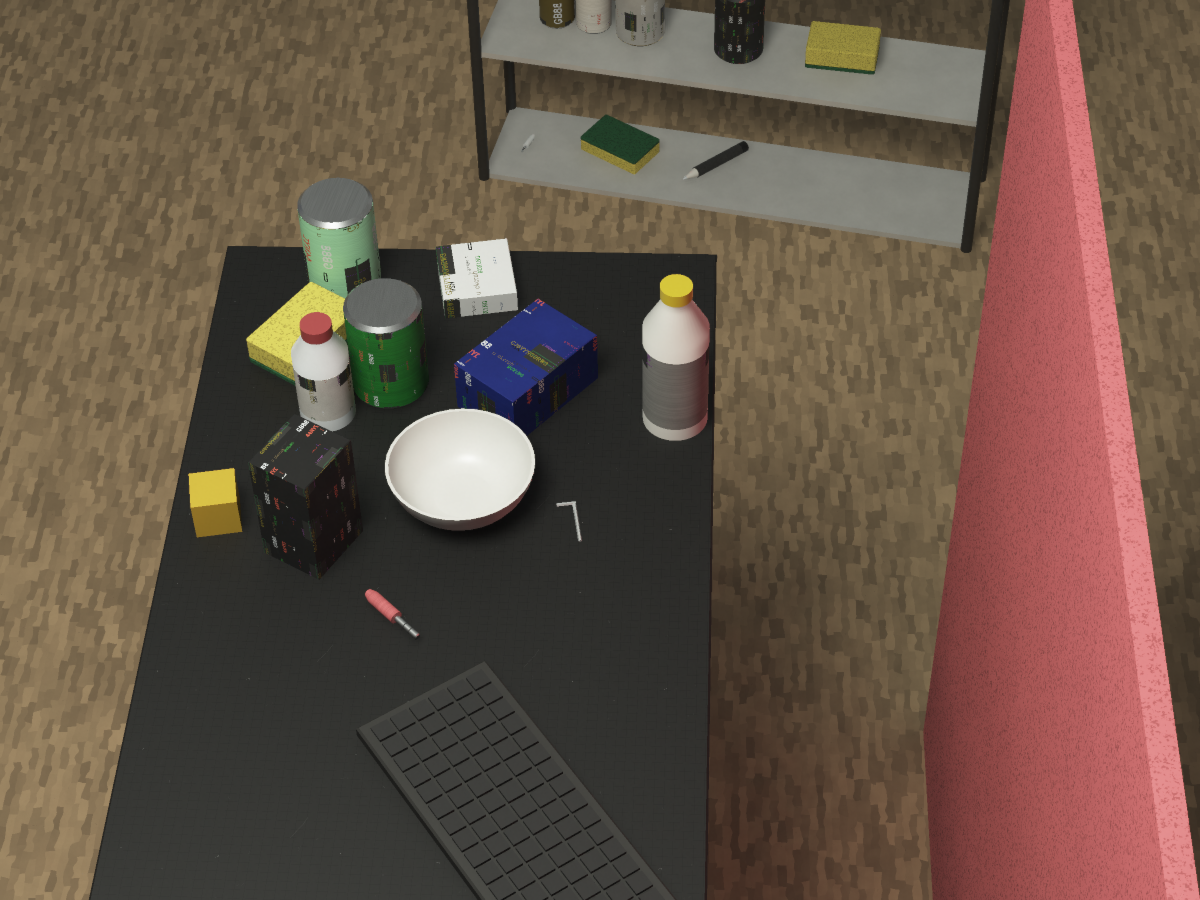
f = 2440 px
is the box seen at (306, 496) behind the spot at pixel (771, 769) depth-wise
1) Yes 2) No
2

is the keyboard seen at (504, 797) behind the spot at pixel (255, 54) depth-wise
1) Yes 2) No
2

is the plug seen at (389, 611) behind the spot at pixel (1111, 716) depth-wise
1) No 2) Yes
2

How far is the bottle seen at (675, 363) from where the picture was taken?
1) 4.49 m 2) 2.24 m 3) 1.12 m
2

